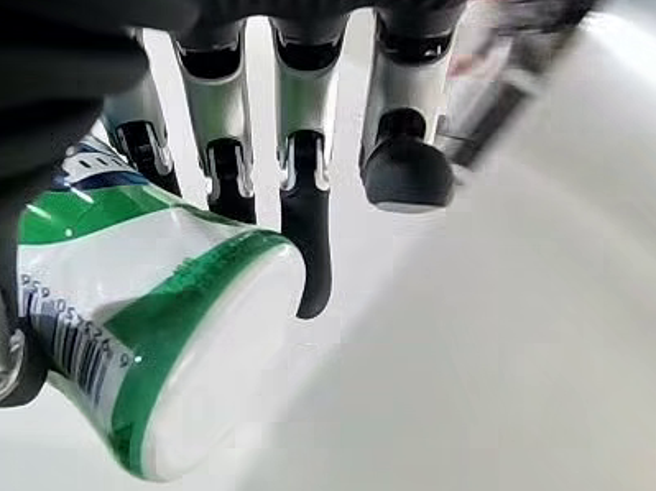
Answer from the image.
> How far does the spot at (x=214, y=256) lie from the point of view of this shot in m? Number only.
0.09
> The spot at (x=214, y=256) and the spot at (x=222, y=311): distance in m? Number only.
0.01
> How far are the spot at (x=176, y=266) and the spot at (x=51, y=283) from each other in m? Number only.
0.02
